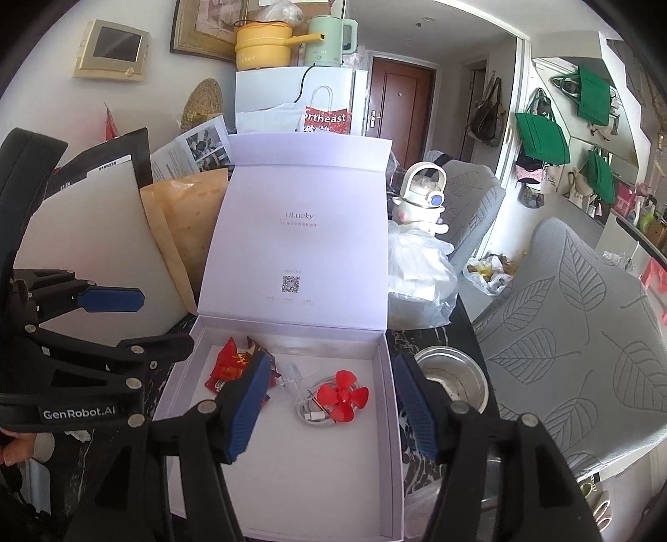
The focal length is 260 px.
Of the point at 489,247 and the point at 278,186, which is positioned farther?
the point at 489,247

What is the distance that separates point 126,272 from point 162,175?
0.814 feet

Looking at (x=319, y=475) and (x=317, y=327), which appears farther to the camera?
(x=317, y=327)

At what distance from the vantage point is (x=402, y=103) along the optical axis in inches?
115.77

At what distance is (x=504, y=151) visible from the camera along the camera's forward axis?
131.6cm

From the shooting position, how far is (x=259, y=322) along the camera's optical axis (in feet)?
0.93

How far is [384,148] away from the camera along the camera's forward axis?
306 mm

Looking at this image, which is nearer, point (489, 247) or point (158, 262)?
point (158, 262)

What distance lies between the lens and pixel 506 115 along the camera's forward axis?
3.965ft

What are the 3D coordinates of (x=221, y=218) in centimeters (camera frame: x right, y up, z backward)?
(-14.7, 9.4, -31.2)

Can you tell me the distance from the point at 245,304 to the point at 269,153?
214 millimetres

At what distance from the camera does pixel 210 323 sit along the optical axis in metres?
0.29

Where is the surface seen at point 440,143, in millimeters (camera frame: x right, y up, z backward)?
(1486, 1975, -2854)

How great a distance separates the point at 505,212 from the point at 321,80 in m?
1.65

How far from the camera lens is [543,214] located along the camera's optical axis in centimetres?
151.3

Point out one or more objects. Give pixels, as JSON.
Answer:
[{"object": "coiled white cable", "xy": [310, 410]}]

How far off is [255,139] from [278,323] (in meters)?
0.25

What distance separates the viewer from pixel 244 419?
7.7cm
